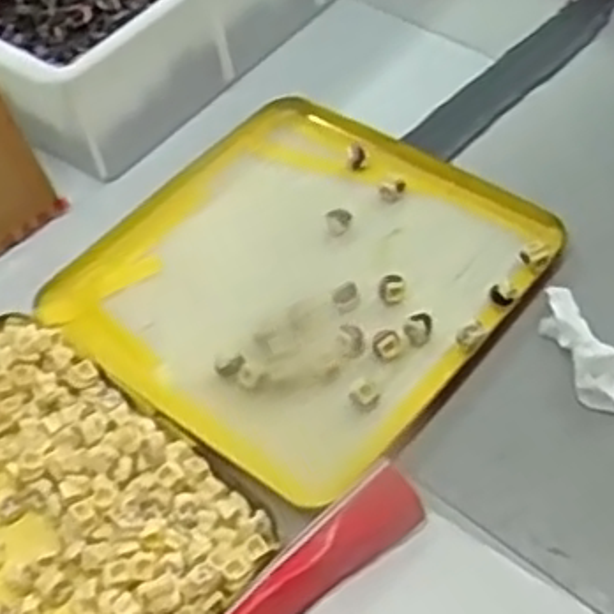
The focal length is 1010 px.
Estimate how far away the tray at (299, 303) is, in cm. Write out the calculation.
Opposite edges: (422, 150), (176, 426)
Physical size: about 22.6 cm
Size in the image = sqrt((422 - 176)^2 + (426 - 150)^2) = 370 px
Distance = focal length * physical size / size in the image = 1010 * 22.6 / 370 = 61.7 cm
